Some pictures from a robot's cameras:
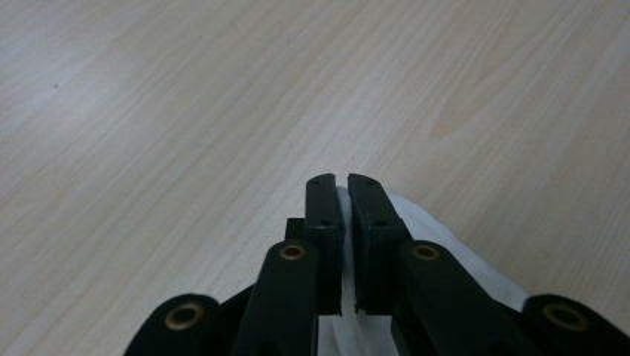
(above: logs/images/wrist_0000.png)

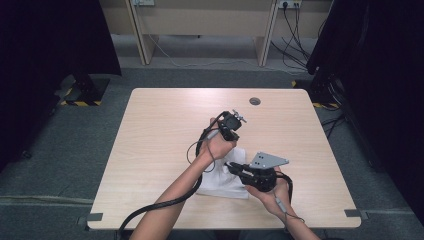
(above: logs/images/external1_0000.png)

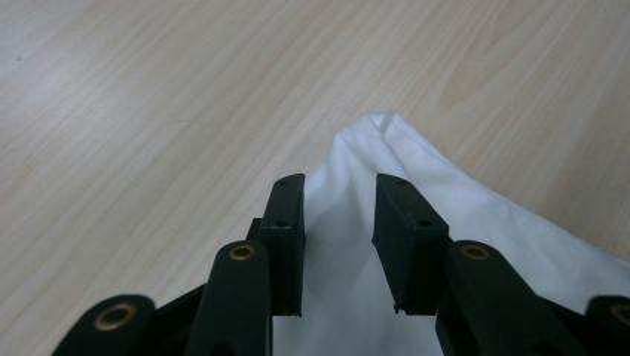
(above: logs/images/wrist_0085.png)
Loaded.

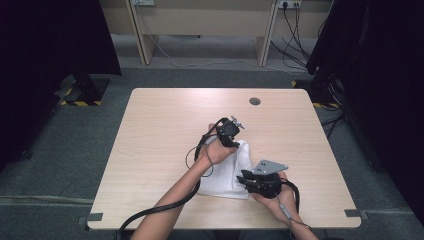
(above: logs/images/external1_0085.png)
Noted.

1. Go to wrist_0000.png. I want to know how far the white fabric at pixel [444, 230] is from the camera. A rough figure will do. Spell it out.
one hundred seventy-one millimetres
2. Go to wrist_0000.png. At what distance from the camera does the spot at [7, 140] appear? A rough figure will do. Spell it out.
two hundred thirteen millimetres
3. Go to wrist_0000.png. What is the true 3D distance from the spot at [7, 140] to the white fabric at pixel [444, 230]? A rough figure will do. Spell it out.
two hundred eighty-two millimetres
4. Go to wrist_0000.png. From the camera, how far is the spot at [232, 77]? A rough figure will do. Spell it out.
two hundred sixteen millimetres
